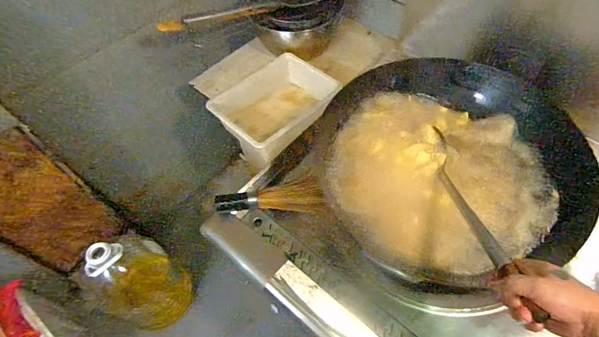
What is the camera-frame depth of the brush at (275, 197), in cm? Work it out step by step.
Edge pixels: (214, 210), (320, 187)
True size across the view ~ 26.3 cm
Apparent size = sqrt((320 - 214)**2 + (210 - 187)**2) = 108 px
Focal length ~ 380 px
Distance from the camera = focal length * true size / apparent size = 380 * 26.3 / 108 = 92.5 cm
